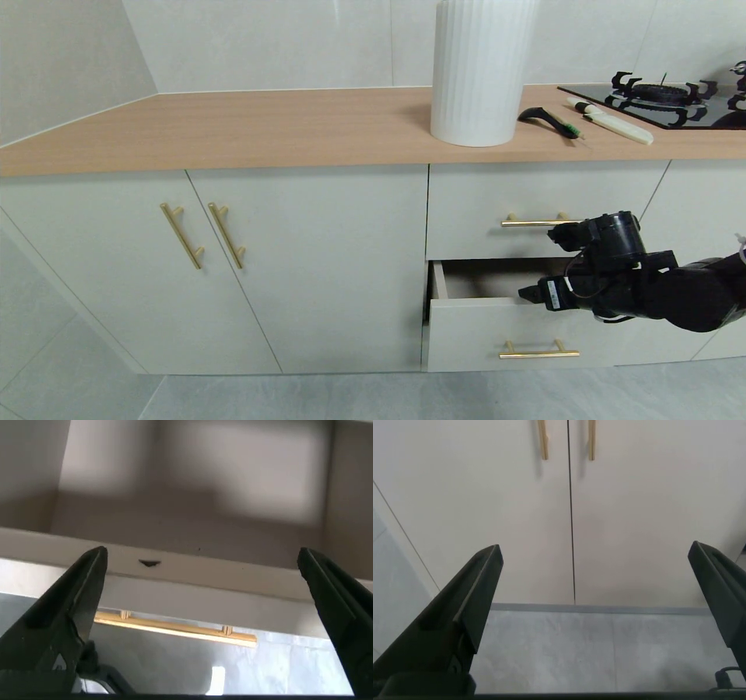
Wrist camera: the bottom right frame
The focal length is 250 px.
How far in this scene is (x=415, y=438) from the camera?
1.477 feet

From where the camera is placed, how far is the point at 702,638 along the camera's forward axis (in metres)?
0.724

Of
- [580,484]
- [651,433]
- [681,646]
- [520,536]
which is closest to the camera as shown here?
[651,433]

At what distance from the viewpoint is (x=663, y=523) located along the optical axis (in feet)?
1.733

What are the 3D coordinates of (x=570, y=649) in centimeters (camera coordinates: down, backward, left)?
(26.2, -73.4, -3.3)

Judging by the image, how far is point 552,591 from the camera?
0.714 m

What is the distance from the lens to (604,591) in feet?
2.297

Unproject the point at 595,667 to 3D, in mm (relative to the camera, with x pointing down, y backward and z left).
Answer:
(299, -697, -101)

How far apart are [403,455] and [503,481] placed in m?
0.178

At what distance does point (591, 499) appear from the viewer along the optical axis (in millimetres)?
505

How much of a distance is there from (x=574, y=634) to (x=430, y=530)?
0.480 m

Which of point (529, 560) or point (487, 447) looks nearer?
point (487, 447)

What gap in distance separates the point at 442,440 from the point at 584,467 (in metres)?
0.249

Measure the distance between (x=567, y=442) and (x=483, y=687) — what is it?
0.630 metres

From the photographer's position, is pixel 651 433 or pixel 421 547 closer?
pixel 651 433

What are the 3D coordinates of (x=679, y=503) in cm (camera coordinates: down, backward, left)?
(-11.4, -49.3, -24.0)

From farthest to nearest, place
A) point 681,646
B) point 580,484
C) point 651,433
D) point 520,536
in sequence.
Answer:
point 681,646, point 520,536, point 580,484, point 651,433

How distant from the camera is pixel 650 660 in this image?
27.40 inches

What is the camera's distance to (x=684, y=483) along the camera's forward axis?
462 mm

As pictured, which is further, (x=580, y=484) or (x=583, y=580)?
(x=583, y=580)

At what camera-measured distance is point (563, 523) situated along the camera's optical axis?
0.551 meters

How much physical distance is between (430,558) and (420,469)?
0.241m

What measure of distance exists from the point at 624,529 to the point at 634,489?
0.097m
